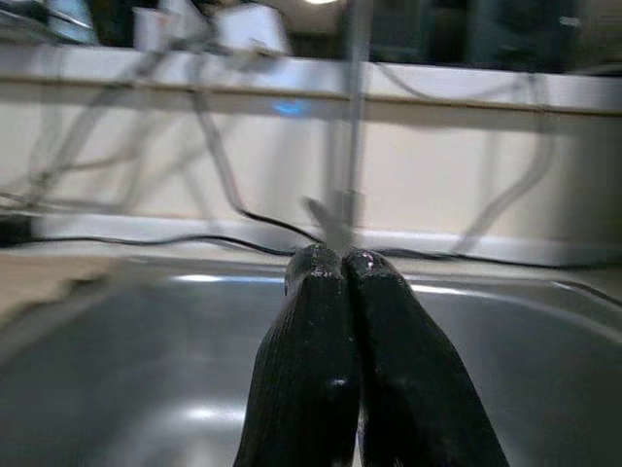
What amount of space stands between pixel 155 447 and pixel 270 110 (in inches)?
15.53

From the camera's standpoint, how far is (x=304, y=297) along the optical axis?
2.77 inches

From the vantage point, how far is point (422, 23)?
0.509 meters

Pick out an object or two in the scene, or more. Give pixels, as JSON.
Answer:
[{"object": "tap", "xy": [345, 127]}]

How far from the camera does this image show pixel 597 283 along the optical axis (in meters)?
0.451

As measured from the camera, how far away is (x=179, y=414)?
1.363 feet

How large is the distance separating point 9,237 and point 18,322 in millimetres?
240

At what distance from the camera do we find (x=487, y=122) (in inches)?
19.11

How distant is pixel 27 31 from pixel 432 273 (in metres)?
0.528

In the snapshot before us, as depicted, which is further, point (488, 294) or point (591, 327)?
point (488, 294)

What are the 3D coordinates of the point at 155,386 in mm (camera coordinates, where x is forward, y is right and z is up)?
(402, -162, -163)

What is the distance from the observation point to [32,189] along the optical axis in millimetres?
496

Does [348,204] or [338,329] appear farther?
[348,204]

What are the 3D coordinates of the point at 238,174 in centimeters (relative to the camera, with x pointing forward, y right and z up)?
(50.8, -9.6, 7.1)

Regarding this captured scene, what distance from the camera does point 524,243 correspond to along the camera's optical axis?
51.7 cm

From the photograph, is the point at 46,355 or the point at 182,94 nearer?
the point at 46,355

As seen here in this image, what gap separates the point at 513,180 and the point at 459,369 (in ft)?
1.658

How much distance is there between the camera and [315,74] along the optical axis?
0.454m
